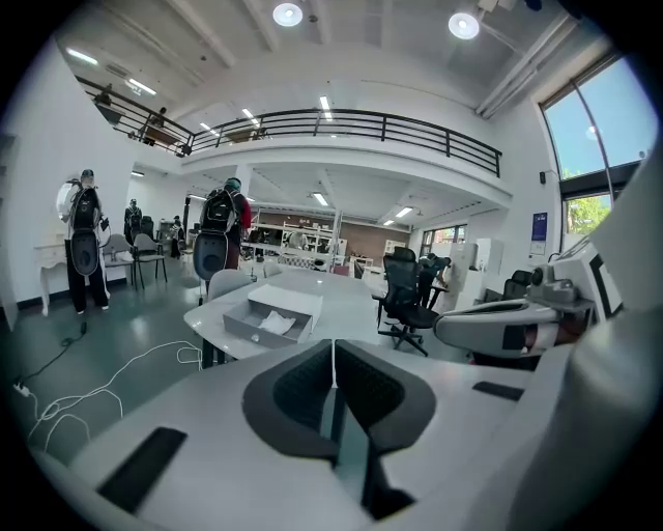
From the camera, how far is the point at (281, 337)? No need to be exact. Tell me briefly.
Looks like 1 ft.
Need the closer of the point at (402, 239) and the box located at (272, 315) to the camera. Answer in a sentence.
The box located at (272, 315) is the nearer one.
Estimate the distance from the camera to the point at (371, 126). No need to be exact. Tell me briefly.
7 ft.
Measured from the camera, is the point at (440, 185) farther than the point at (470, 268)? (yes/no)
No
How far away from the viewer does the point at (409, 326) sit? No need to be exact. Tell me briefly.
Roughly 4 ft.
What's the distance to the point at (402, 143) from the camera position? No need to be exact. Tell me briefly.
Approximately 7 ft.
